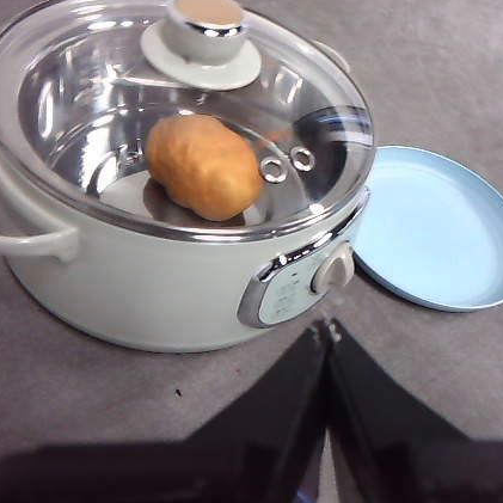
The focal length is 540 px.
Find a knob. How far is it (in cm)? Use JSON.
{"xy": [336, 269], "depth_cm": 34.4}
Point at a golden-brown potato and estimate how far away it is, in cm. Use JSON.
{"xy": [203, 164], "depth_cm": 35.8}
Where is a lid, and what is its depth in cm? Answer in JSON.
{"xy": [73, 96], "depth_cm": 36.8}
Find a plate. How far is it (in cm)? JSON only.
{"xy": [442, 239], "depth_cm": 51.8}
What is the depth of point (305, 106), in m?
0.422
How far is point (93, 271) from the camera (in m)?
0.289
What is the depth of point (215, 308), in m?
0.313
